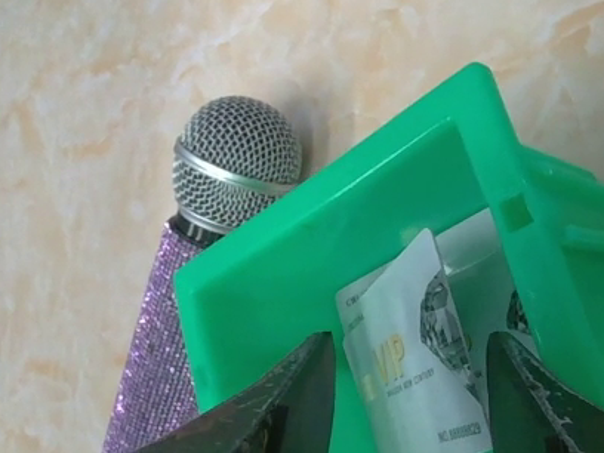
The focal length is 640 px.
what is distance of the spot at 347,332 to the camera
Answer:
8.3 inches
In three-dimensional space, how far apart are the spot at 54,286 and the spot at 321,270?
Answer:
11.9 inches
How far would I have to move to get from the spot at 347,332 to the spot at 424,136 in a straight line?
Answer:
3.5 inches
